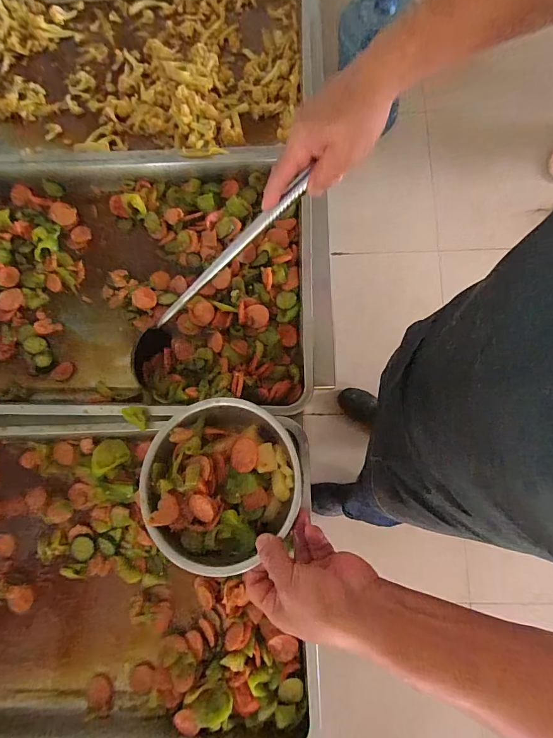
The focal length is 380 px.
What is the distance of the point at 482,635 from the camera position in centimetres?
30.1

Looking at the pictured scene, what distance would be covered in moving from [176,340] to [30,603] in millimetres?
416

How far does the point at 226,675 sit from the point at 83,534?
264 mm

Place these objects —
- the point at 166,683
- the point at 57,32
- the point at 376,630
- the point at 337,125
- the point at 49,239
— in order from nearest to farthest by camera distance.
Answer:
1. the point at 376,630
2. the point at 337,125
3. the point at 166,683
4. the point at 49,239
5. the point at 57,32

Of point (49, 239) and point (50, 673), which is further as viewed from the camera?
point (49, 239)

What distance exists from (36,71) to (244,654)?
1.020 meters

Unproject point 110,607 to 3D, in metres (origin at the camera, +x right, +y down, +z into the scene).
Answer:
(-0.230, 0.328, 0.530)

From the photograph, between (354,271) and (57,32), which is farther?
(354,271)

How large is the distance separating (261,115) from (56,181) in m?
0.360

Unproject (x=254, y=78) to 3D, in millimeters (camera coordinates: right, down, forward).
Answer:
(-40, -507, 670)

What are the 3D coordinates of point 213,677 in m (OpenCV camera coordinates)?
(-0.079, 0.383, 0.478)

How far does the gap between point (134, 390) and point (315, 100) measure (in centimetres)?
43.8

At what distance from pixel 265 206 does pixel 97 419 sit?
0.373 m

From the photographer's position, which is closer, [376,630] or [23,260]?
[376,630]

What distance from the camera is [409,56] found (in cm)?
31.0

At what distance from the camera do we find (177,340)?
1.821 ft

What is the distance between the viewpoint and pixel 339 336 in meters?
1.760

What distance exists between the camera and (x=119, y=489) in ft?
1.737

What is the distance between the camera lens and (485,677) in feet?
0.915

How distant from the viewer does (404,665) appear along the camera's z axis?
0.935 ft

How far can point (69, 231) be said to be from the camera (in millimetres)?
624

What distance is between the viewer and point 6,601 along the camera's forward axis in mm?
530

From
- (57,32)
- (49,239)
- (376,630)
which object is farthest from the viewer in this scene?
(57,32)
